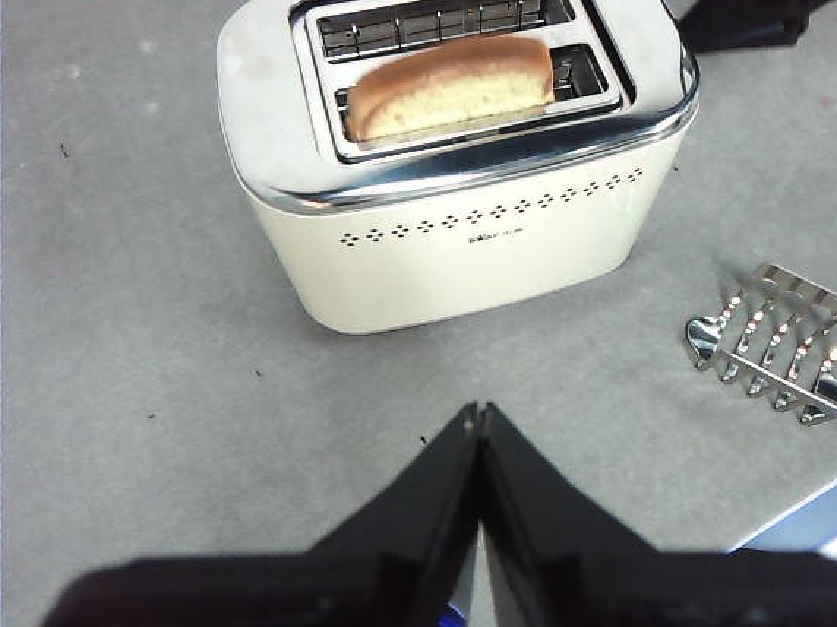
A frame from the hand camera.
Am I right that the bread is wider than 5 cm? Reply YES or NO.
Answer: NO
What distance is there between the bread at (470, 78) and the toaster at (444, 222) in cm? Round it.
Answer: approx. 7 cm
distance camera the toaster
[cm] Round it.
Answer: approx. 34 cm
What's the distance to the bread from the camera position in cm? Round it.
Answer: approx. 32 cm
